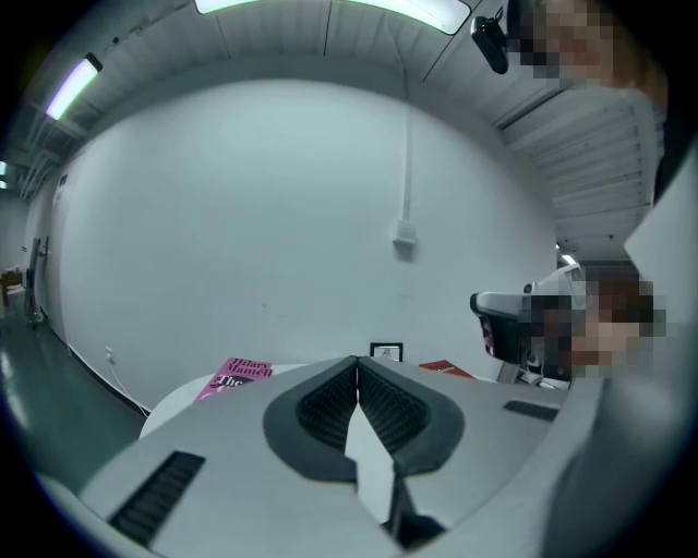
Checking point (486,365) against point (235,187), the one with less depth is point (235,187).
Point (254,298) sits 581 millimetres from the camera.
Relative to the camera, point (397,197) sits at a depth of 670 millimetres.
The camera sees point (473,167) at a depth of 760 millimetres.
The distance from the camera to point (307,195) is 601 millimetres.
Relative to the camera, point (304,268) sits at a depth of 612 millimetres.
